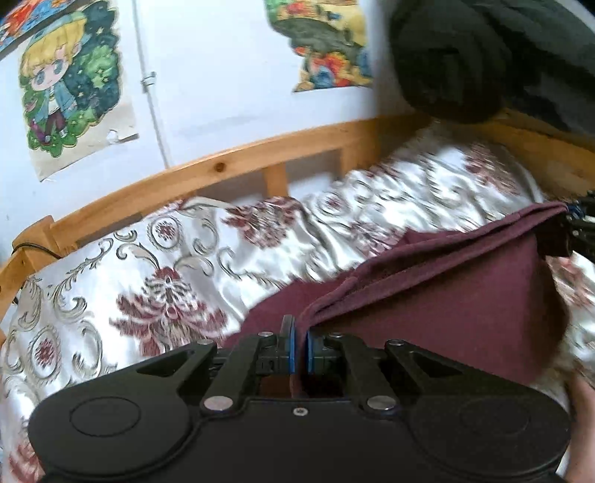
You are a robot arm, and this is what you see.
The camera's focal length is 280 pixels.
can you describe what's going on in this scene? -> a maroon piece of cloth is being held up over a bed covered with a shiny silvery fabric with dark red floral designs. the bed has a wooden frame, and colorful pictures are stuck on the white wall behind it. black gripper parts show at the bottom and right edge.
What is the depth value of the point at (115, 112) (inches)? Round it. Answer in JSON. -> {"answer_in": 16}
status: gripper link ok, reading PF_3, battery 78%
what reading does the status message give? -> the reading is PF_3.
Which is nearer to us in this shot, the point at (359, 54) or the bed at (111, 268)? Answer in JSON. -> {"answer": "bed at (111, 268)"}
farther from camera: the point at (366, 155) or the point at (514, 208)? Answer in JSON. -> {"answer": "point at (366, 155)"}
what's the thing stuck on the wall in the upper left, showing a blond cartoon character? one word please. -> poster
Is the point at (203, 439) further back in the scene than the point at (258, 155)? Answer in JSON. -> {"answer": false}
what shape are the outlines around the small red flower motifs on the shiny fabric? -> they're oval, like little medallions.
